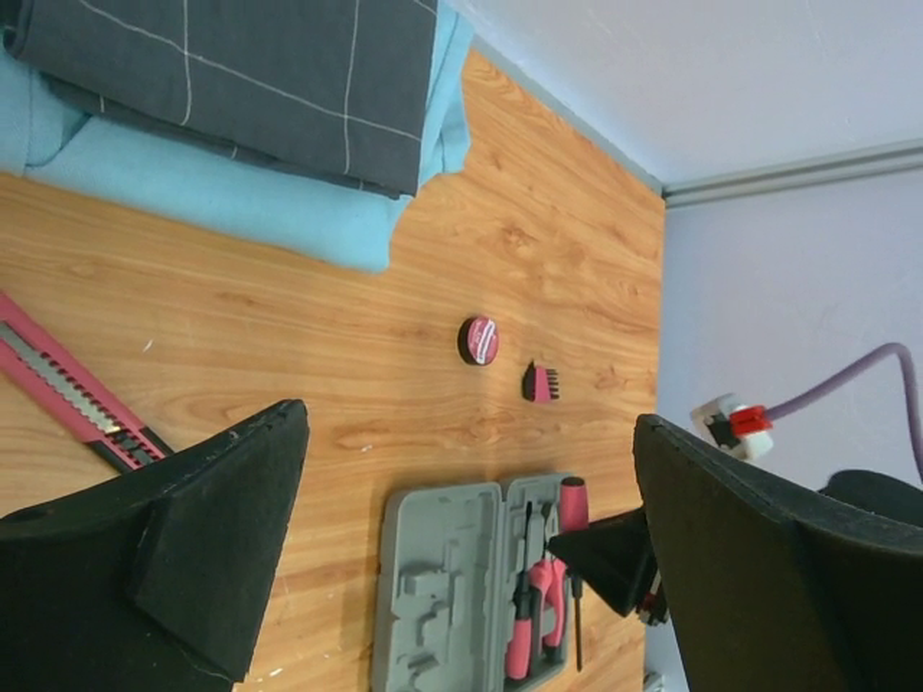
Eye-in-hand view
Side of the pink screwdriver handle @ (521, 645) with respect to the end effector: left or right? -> right
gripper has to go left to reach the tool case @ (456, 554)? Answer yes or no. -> yes
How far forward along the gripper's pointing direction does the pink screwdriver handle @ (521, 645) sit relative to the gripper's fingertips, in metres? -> 0.044 m
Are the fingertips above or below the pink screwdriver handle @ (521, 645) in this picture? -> above
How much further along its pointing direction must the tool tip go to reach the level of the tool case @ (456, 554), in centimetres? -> 9.1 cm
